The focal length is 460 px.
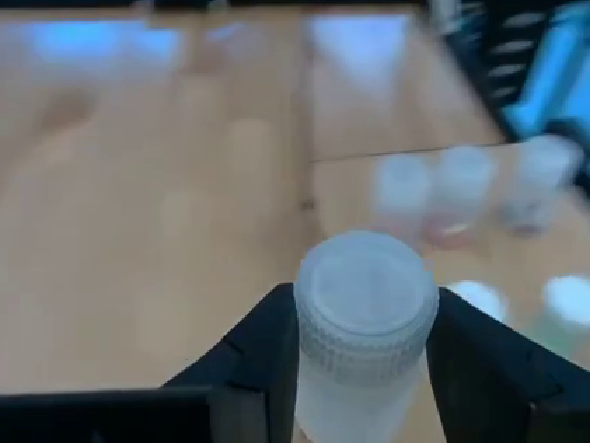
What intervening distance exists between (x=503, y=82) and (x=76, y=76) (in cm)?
68.2

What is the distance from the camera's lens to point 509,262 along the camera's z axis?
292mm

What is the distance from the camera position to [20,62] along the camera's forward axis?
1.910 ft

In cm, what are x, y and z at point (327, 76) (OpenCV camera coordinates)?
(4.0, -17.6, 55.6)

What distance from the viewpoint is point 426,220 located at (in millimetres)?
300

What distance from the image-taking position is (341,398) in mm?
107

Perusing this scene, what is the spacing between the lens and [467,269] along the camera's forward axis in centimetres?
28.9

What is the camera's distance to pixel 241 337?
0.259ft

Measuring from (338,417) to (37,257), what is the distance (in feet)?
1.063

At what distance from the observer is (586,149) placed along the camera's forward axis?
0.362 metres

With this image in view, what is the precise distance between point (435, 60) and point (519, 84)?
0.318m

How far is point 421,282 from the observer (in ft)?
0.324

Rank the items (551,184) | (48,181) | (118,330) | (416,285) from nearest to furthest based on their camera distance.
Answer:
1. (416,285)
2. (551,184)
3. (118,330)
4. (48,181)

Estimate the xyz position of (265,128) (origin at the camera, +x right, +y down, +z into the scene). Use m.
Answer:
(-0.030, -0.097, 0.480)

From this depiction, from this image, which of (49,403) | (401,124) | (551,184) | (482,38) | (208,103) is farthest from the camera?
(482,38)

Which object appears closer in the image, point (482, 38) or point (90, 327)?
point (90, 327)

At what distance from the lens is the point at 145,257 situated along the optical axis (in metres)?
0.359

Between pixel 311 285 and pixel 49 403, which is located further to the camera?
pixel 311 285

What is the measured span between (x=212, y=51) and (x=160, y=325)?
408 millimetres

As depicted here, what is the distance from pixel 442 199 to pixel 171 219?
0.224 m

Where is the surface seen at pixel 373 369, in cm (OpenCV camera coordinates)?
(1.7, 3.1, 9.4)

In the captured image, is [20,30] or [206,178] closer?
[206,178]

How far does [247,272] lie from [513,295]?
0.188 m
